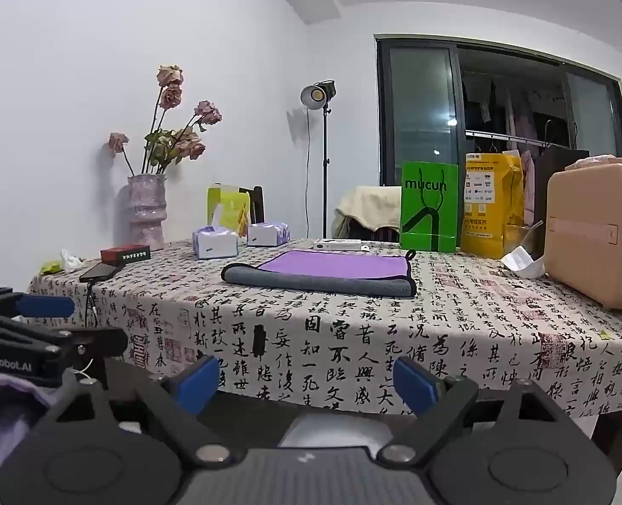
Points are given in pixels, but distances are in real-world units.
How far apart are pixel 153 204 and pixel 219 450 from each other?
960 mm

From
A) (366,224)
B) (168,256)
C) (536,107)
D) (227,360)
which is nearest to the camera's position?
(227,360)

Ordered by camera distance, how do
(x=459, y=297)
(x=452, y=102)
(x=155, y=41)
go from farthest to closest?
(x=452, y=102) → (x=155, y=41) → (x=459, y=297)

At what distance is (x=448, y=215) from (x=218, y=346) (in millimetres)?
763

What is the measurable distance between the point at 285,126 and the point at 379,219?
36.28 inches

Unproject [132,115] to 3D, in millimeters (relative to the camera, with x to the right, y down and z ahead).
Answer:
(-597, -479, 878)

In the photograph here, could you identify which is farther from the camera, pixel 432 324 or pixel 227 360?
pixel 227 360

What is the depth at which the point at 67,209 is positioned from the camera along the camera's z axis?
2.264 ft

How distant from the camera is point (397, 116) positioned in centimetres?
233.7

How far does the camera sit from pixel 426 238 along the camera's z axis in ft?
3.00

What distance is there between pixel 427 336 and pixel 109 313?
0.51 m

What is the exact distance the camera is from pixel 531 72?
6.595 feet

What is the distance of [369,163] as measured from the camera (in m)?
2.31

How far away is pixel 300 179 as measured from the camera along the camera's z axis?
2285 millimetres

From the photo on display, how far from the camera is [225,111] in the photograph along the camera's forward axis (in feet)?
4.63

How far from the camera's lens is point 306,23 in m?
2.26

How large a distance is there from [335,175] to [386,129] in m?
0.58

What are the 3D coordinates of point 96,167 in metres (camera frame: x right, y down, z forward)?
(-0.642, -0.274, 0.776)

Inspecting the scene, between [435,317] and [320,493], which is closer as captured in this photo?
[320,493]

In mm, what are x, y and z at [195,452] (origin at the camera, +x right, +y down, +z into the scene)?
(-23, 39, 51)

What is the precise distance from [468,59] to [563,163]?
2.36 meters

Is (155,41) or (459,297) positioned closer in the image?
(459,297)

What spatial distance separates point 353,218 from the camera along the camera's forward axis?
179.7 centimetres
